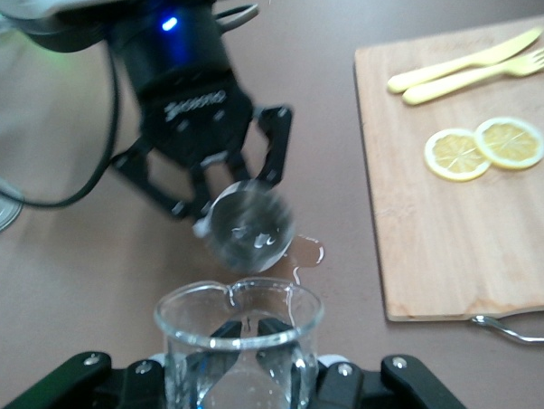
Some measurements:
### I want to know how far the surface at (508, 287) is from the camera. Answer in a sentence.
The surface at (508, 287) sits 0.255 meters from the camera.

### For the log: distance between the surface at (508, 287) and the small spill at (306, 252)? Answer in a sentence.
The surface at (508, 287) and the small spill at (306, 252) are 0.163 meters apart.

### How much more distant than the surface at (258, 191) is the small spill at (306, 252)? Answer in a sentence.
The range offset of the small spill at (306, 252) beyond the surface at (258, 191) is 0.101 meters.

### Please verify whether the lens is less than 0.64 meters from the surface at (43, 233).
yep

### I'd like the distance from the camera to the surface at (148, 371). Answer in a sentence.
The depth of the surface at (148, 371) is 0.108 meters.

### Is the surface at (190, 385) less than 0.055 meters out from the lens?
nope

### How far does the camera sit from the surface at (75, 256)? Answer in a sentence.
In camera coordinates, the surface at (75, 256) has a depth of 0.396 meters.

